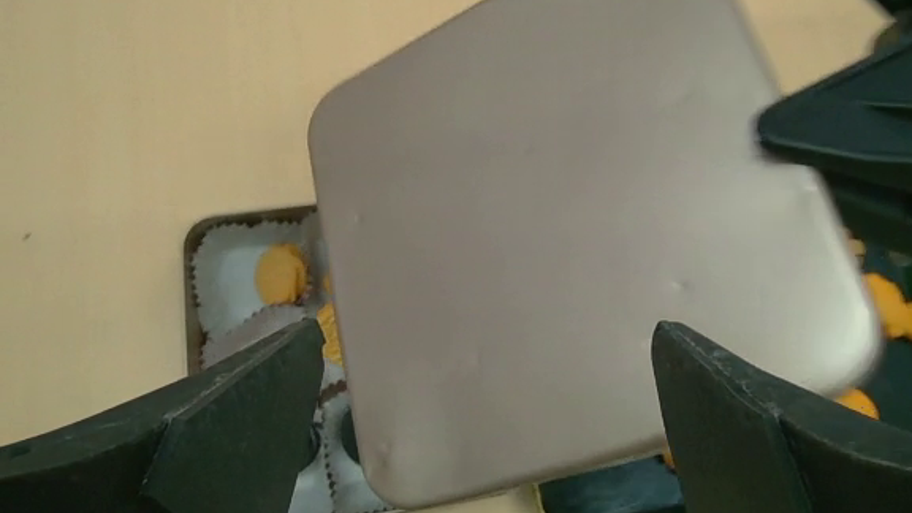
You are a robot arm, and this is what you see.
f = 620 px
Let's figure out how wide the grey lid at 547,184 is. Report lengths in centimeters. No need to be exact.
14 centimeters.
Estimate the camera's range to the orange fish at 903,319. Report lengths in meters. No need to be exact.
0.43 meters.
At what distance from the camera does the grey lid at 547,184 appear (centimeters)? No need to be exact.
19 centimeters.
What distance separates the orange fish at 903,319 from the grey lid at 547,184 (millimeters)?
366 millimeters.
